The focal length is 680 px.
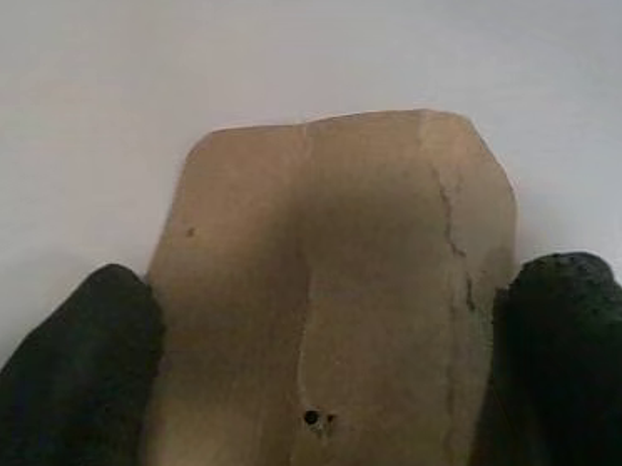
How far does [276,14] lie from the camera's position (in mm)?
132

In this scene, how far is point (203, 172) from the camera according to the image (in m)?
0.112

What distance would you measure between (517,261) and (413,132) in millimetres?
26

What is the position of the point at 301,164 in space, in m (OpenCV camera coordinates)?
(-0.002, -0.011, 0.107)

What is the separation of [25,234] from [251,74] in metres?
0.048

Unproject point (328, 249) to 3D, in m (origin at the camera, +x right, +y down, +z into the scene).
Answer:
(0.002, 0.002, 0.096)

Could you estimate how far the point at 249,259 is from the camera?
0.099 metres

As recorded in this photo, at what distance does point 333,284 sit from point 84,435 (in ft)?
0.126

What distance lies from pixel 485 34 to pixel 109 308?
8.5 cm

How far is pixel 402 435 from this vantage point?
8.0 centimetres

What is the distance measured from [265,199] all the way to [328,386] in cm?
3.3

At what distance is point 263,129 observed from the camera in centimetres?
11.5

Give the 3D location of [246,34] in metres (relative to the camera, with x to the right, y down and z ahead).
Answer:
(-0.012, -0.038, 0.129)

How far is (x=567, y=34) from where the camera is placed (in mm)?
128

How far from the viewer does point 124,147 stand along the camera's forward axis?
0.118 meters

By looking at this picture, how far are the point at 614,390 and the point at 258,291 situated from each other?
47 millimetres

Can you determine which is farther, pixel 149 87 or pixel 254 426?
pixel 149 87

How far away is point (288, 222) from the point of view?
3.98 inches

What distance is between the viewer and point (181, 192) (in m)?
0.111

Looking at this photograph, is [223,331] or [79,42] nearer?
[223,331]
